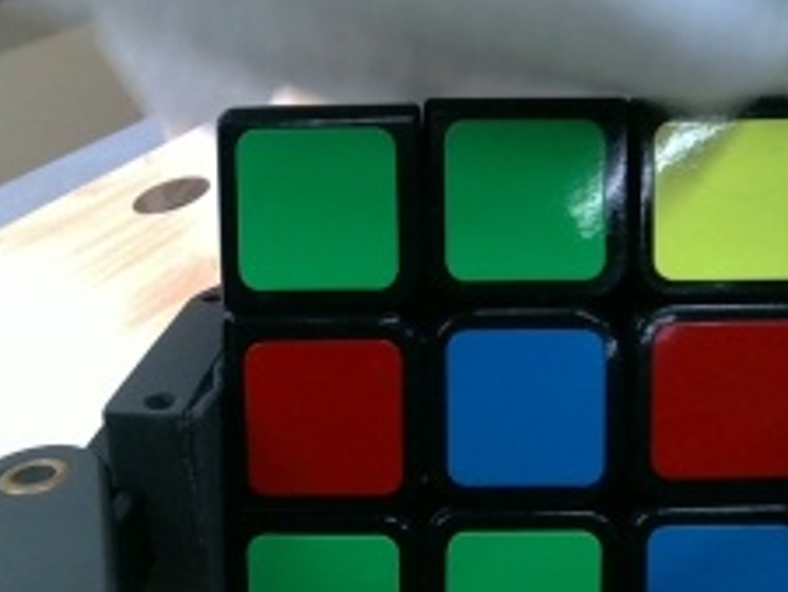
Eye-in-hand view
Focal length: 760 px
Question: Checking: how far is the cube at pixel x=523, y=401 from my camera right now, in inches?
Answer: around 2.9 in

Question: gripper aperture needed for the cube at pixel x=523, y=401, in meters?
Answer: around 0.015 m

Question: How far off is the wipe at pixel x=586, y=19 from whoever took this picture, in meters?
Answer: around 0.077 m

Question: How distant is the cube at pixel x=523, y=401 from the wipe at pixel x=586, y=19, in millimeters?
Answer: around 39 mm

